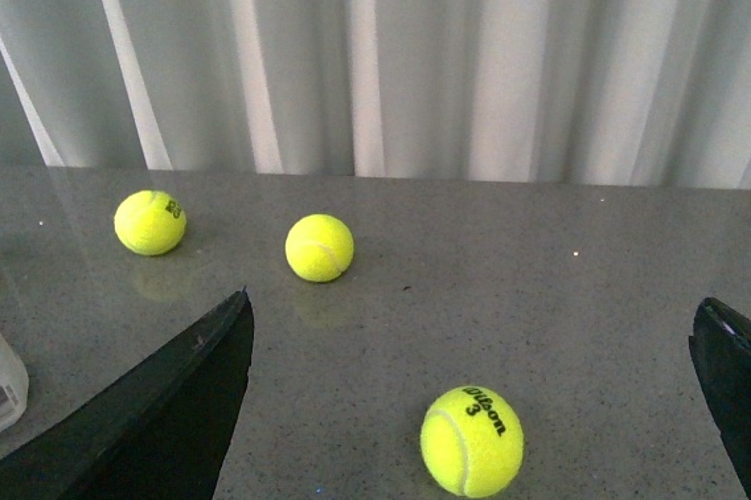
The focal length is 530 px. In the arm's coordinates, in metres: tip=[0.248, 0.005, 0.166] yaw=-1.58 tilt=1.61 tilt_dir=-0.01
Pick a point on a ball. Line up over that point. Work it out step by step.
Ball: at (471, 433)
Going straight down, the gripper lands: below the picture
Offset right in the picture ≈ 0.018 m
Offset up in the picture ≈ 0.139 m
Picture right, in the arm's axes = (cos(yaw), sin(yaw)) = (cos(-1.58), sin(-1.58)) = (-0.009, -1.000)
Picture up, in the arm's axes = (-sin(yaw), cos(yaw)) = (1.000, -0.009)
Move = offset right × picture right + offset up × picture up = 0.018 × (-0.009, -1.000) + 0.139 × (1.000, -0.009) = (0.139, -0.019) m
Goal = tip + move = (0.248, 0.005) + (0.139, -0.019) = (0.387, -0.014) m
Distance to move = √(0.139² + (-0.019)²) = 0.140 m
Already lined up (within 0.02 m)? 0.140 ≥ 0.02, so no
